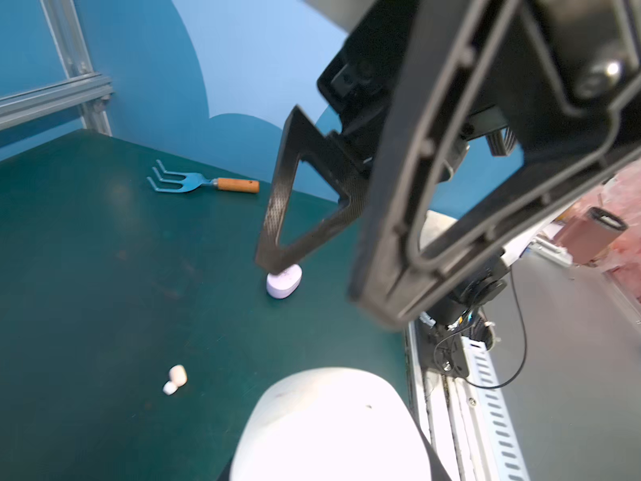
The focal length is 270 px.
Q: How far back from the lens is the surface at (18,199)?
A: I'd estimate 0.429 meters.
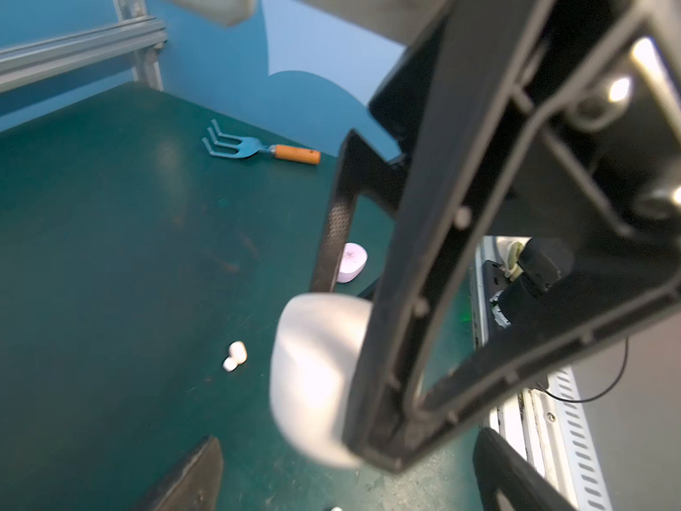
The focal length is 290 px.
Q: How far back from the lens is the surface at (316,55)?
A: I'd estimate 0.555 meters.
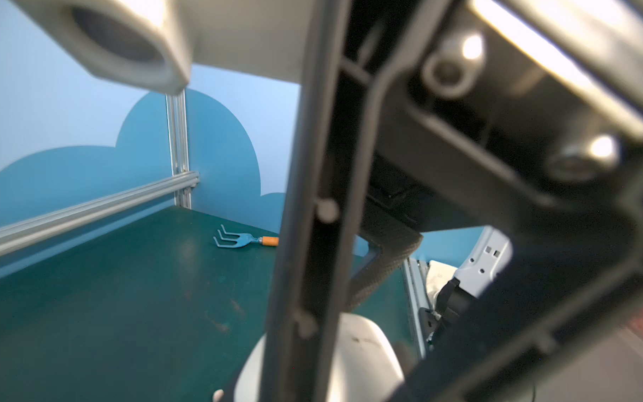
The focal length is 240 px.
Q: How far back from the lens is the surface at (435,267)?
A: I'd estimate 0.651 meters.
